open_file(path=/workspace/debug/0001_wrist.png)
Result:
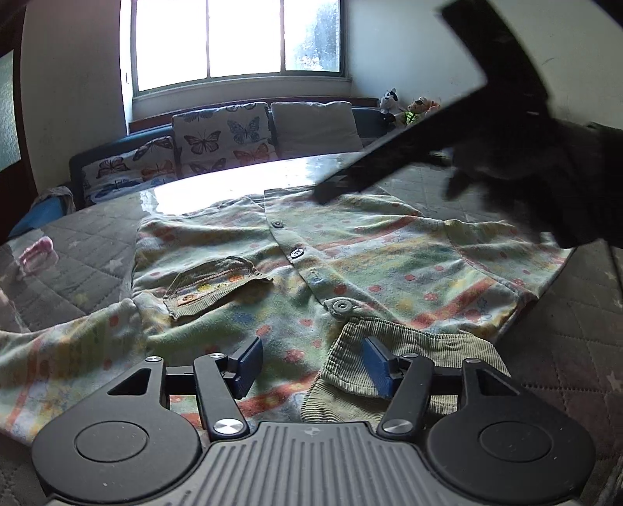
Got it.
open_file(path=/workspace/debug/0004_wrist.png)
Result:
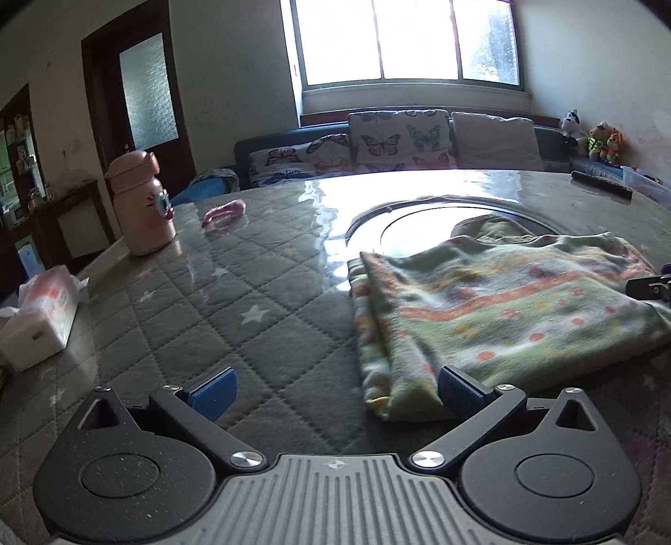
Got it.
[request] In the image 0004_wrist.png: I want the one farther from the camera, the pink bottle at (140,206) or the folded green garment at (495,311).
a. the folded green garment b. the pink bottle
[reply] b
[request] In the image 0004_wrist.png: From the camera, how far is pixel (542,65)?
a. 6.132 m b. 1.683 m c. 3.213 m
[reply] b
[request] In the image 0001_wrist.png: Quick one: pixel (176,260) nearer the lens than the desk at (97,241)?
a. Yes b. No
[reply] a
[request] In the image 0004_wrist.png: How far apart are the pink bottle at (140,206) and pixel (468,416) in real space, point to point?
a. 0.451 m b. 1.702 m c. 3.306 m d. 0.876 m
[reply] a
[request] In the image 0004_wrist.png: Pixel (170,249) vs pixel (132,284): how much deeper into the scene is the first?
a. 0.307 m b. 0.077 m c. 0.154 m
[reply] b
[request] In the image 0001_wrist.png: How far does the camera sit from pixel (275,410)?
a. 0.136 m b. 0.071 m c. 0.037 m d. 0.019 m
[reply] a
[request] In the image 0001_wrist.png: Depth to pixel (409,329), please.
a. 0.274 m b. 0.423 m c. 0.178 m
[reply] c
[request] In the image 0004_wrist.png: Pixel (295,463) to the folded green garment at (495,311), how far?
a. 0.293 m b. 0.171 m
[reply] b
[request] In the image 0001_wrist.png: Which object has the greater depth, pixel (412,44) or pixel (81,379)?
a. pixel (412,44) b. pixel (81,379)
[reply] a
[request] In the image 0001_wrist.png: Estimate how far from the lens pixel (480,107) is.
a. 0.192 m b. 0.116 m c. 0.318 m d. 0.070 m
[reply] b
